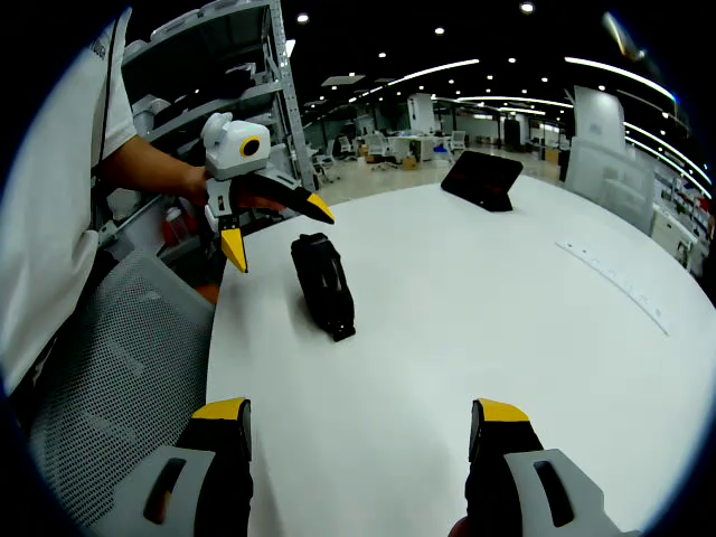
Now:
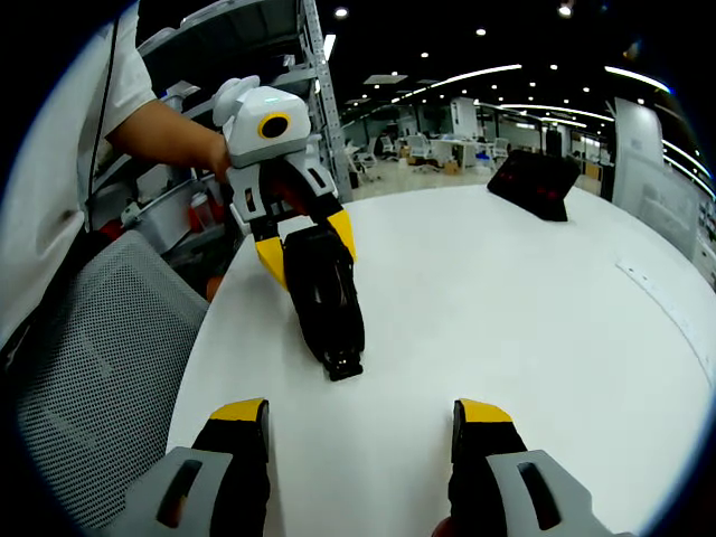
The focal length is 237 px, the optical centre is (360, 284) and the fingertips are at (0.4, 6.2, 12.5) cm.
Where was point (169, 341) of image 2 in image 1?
[187, 339]
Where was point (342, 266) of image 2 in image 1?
[337, 263]
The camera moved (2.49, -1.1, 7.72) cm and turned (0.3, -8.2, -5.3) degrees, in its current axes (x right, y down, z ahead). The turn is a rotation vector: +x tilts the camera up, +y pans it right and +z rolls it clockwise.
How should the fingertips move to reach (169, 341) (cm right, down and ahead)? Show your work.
Match in image 1: (187, 339)
Lens distortion: too large to triangulate
Depth ≈ 20.9 cm
Right of the camera ≈ -22.8 cm
Down from the camera ≈ 6.9 cm
Offset = (right, down, depth) − fingertips = (-22.8, 6.9, 20.9) − (0.4, 6.2, 12.5) = (-23.2, 0.7, 8.4) cm
Would closing now pinch that exact spot? no
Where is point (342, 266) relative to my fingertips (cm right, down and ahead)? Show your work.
Match in image 1: (337, 263)
Lens distortion: small
With the camera's turn undone = (337, 263) rotated by (-0.3, 8.2, 5.3) degrees = (373, 264)
Disparity in x = 373 − 342 = 31 px
Pixels from centre = 373 − 360 = 13 px
Depth = (focal length × move right − pixels from centre × move ahead) / disparity = (237 × 2.49 − 13 × 7.72) / 31 = (590.13 − 100.36) / 31 = 489.77 / 31 = 15.8 cm
Right of the camera = (x − centre x) × depth / focal length = (342 − 360) × 15.8 / 237 = -1.2 cm
Down from the camera = (y − centre y) × depth / focal length = (266 − 284) × 15.8 / 237 = -1.2 cm
Offset = (right, down, depth) − fingertips = (-1.2, -1.2, 15.8) − (0.4, 6.2, 12.5) = (-1.6, -7.4, 3.3) cm
Would closing now pinch that exact spot? no
